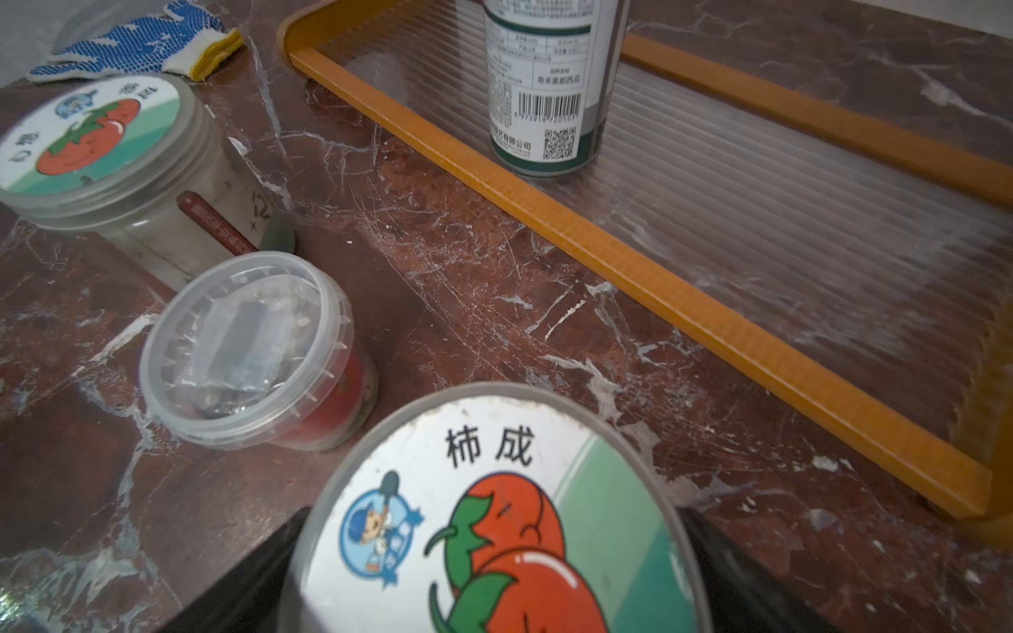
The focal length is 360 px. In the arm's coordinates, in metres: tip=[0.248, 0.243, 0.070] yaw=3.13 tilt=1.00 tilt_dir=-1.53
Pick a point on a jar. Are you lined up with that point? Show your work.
Jar: pixel (602, 493)
Spot straight below the gripper: (497, 521)
Offset right in the picture ≈ 0.024 m
Offset up in the picture ≈ 0.004 m
Picture right, in the arm's axes = (cos(yaw), sin(yaw)) = (cos(3.13), sin(3.13)) = (-1.000, 0.012)
Picture up, in the arm's axes = (-sin(yaw), cos(yaw)) = (-0.012, -1.000)
Move = offset right × picture right + offset up × picture up = 0.024 × (-1.000, 0.012) + 0.004 × (-0.012, -1.000) = (-0.024, -0.004) m
Target = tip + move = (0.248, 0.243) + (-0.024, -0.004) = (0.224, 0.239) m
Length of the move = √((-0.024)² + (-0.004)²) = 0.024 m
Lined up (within 0.02 m)? 0.024 ≥ 0.02, so no
